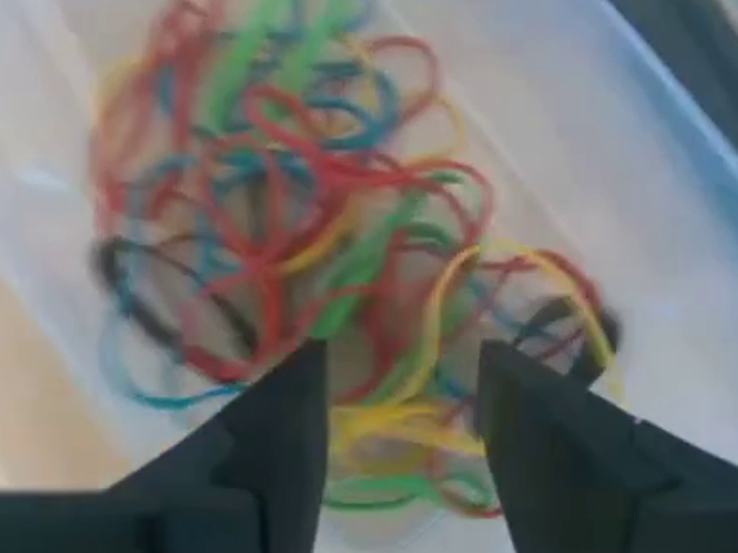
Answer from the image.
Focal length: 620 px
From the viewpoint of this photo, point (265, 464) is 2.6 in away.
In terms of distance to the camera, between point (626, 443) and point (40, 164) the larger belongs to point (40, 164).
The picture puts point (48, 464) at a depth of 7.7 in.
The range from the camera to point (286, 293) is 7.0 in.
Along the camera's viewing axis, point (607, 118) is 7.5 in out.
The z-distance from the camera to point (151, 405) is 7.7 in.
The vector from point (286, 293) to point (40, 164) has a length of 3.9 in.
